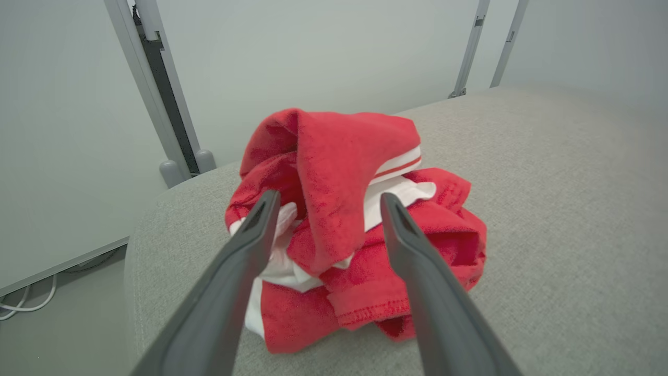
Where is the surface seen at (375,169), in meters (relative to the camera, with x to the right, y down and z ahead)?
(0.024, -0.009, 0.142)

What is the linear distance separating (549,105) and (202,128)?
0.774m

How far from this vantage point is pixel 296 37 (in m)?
0.598

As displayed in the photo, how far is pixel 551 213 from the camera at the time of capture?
264 millimetres

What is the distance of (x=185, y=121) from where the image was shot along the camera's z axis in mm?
563

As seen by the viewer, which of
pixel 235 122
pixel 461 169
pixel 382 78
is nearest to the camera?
pixel 461 169

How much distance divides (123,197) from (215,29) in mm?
416

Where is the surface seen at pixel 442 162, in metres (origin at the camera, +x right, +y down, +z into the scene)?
(0.146, -0.033, 0.335)

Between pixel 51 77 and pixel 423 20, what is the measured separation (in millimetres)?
910

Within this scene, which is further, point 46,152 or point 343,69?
point 343,69

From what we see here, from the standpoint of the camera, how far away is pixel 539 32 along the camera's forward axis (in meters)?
0.799

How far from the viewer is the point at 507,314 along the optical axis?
18.5 centimetres

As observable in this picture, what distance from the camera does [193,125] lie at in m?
0.577

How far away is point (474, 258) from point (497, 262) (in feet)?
0.293

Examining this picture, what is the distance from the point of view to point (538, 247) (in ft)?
0.755

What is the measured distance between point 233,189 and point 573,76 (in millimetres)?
1035

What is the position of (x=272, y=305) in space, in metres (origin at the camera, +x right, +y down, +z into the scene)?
(-0.035, 0.070, 0.151)

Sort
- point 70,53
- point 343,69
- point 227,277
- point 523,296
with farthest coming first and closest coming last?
point 343,69 > point 70,53 > point 523,296 > point 227,277

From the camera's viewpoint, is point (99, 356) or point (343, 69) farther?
point (343, 69)

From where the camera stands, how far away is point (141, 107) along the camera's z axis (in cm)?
49.8

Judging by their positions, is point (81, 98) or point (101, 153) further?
point (101, 153)

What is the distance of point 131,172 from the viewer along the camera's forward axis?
54.7 centimetres

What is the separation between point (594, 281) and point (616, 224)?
0.105 meters
